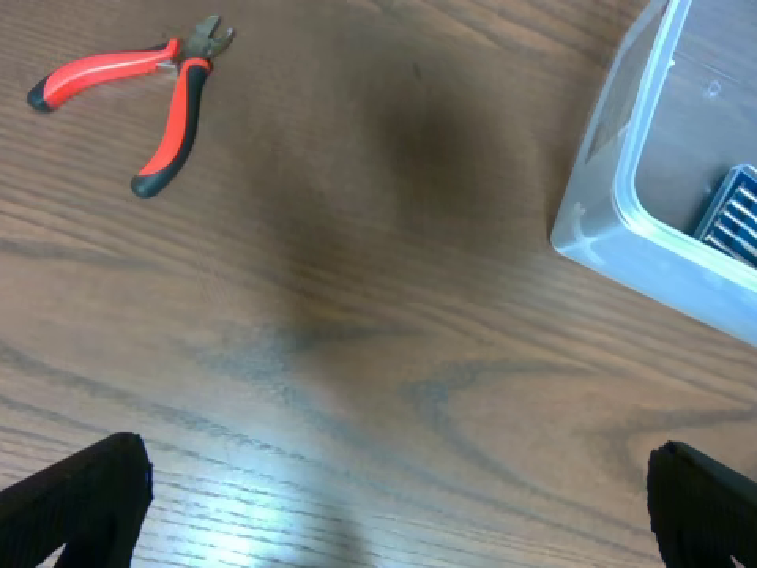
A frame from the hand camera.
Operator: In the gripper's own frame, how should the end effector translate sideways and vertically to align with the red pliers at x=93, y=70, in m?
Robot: Left: 0.163 m; up: 0.056 m.
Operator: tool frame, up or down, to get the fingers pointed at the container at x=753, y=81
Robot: Up.
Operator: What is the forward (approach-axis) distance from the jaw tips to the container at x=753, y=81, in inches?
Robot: About 11.4 in.
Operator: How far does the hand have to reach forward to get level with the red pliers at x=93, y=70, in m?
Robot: About 0.221 m.
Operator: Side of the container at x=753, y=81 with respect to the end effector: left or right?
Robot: Right.
